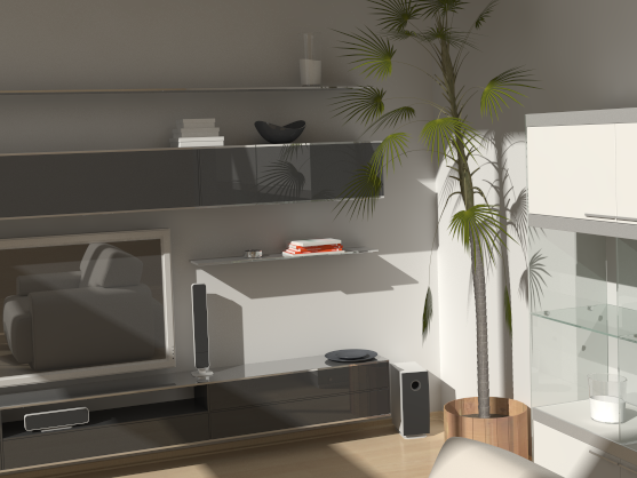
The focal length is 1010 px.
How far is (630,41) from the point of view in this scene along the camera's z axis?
165 inches

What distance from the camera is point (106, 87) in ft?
17.1

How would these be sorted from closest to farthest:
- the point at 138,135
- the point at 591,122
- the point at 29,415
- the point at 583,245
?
the point at 591,122
the point at 583,245
the point at 29,415
the point at 138,135

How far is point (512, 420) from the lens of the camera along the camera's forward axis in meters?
4.92

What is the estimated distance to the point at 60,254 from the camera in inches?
201

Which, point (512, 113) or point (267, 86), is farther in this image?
point (267, 86)

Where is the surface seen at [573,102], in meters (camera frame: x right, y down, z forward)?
(1.17, -0.62, 4.59)

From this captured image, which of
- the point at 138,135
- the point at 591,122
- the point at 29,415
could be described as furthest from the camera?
the point at 138,135

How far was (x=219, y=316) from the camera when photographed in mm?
5528

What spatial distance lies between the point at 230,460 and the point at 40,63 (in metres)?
2.28

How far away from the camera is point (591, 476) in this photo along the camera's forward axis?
13.1ft

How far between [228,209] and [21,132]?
1.14 m

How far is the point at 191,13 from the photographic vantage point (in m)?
5.34

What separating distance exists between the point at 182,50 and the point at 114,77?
38 centimetres

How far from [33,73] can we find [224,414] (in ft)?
6.49

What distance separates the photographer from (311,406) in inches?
214

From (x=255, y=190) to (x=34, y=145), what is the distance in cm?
113

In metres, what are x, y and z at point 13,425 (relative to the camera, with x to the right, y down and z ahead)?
(-1.51, 0.92, 5.10)

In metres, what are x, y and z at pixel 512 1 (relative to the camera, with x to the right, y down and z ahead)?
(0.97, -1.19, 5.00)

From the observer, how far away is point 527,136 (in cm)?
424

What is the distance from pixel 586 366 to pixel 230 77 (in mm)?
2396

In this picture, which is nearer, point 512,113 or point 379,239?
point 512,113

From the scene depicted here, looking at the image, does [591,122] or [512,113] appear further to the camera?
[512,113]
